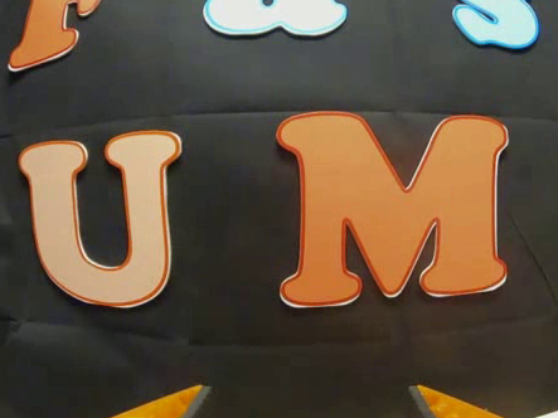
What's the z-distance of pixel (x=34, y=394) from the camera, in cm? approx. 60.0 cm
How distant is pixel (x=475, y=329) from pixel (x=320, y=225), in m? approx. 0.320 m
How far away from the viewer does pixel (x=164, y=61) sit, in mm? approx. 574 mm
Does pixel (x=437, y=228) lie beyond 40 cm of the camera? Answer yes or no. yes
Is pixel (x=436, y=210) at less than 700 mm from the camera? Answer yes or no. yes
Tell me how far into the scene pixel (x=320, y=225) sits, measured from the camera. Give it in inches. approx. 21.8 in
